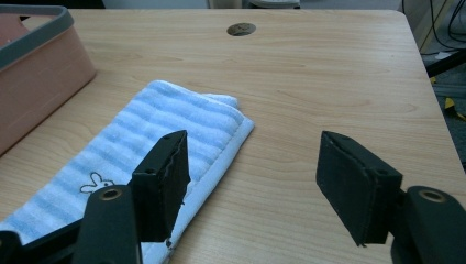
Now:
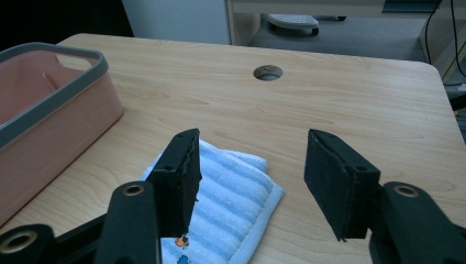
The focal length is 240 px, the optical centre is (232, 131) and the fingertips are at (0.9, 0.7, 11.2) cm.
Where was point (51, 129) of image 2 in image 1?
[14, 81]
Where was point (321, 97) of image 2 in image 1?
[293, 45]
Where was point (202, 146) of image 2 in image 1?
[173, 90]
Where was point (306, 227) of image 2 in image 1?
[276, 152]
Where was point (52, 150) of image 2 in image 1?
[19, 103]
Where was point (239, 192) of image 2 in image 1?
[208, 125]
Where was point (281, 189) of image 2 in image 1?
[252, 122]
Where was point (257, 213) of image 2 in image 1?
[227, 141]
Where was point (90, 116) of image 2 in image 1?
[59, 72]
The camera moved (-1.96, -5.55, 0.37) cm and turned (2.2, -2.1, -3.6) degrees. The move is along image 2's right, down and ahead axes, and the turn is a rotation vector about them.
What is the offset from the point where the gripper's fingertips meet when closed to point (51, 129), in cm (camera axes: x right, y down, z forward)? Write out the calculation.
Same point in image 1: (14, 81)
Lens distortion: small
Without the rotation = (14, 81) rotated by (-2.2, 2.1, 3.6) degrees = (34, 79)
Shift in y = 79 - 129 = -50 px
Pixels from centre = 79 - 131 = -52 px
Depth = (focal length * move down - pixels from centre * move ahead) / shift = (240 * (-5.55) - (-52) * 0.37) / (-50) = (-1332 - (-19.24)) / (-50) = -1312.76 / (-50) = 26.3 cm
Right of the camera: about -20.2 cm
Down from the camera: about -0.3 cm
From the fingertips = (right, down, depth) - fingertips = (-20.2, -0.3, 26.3) - (0.9, 0.7, 11.2) = (-21.1, -1.0, 15.1) cm
Between the fingers? no
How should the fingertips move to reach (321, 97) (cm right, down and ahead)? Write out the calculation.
Same point in image 1: (293, 45)
Lens distortion: small
Without the rotation = (293, 45) rotated by (-2.2, 2.1, 3.6) degrees = (307, 59)
Shift in y = 59 - 97 = -38 px
Pixels from centre = 59 - 131 = -72 px
Depth = (focal length * move down - pixels from centre * move ahead) / shift = (240 * (-5.55) - (-72) * 0.37) / (-38) = (-1332 - (-26.64)) / (-38) = -1305.36 / (-38) = 34.4 cm
Right of the camera = (x - centre x) * depth / focal length = (321 - 232) * 34.4 / 240 = 12.8 cm
Down from the camera = (y - centre y) * depth / focal length = (97 - 131) * 34.4 / 240 = -4.9 cm
From the fingertips = (right, down, depth) - fingertips = (12.8, -4.9, 34.4) - (0.9, 0.7, 11.2) = (11.9, -5.6, 23.2) cm
Between the fingers? no
